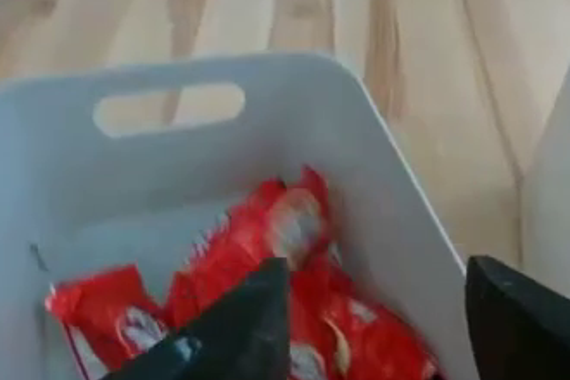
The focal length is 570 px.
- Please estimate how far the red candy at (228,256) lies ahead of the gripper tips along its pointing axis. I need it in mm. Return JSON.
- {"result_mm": 82}
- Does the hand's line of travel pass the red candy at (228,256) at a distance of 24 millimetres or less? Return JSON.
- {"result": false}
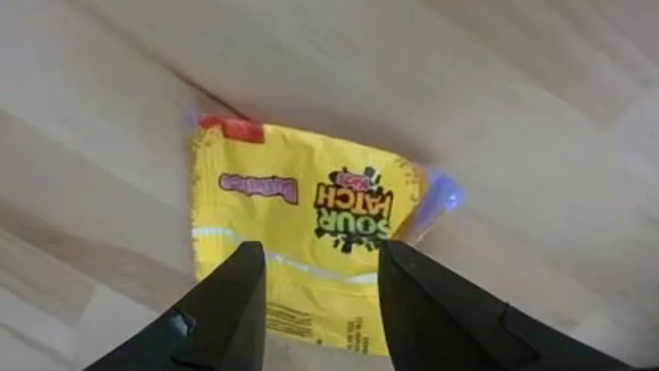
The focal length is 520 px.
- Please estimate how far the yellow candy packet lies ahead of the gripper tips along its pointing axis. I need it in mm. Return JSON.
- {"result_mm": 30}
